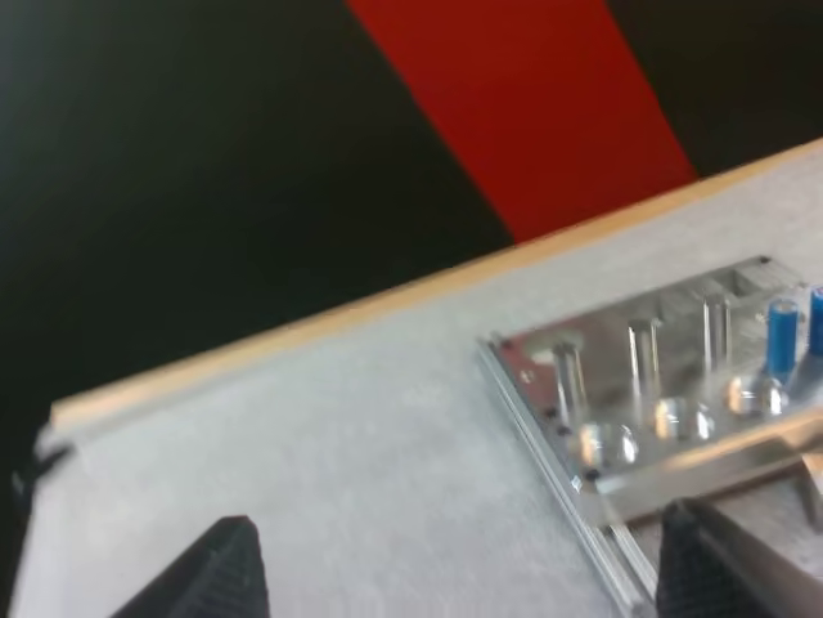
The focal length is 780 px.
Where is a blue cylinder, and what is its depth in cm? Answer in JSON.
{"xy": [781, 346], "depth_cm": 51.7}
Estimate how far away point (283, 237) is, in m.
1.150
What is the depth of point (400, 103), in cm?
109.4
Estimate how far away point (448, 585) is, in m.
0.506
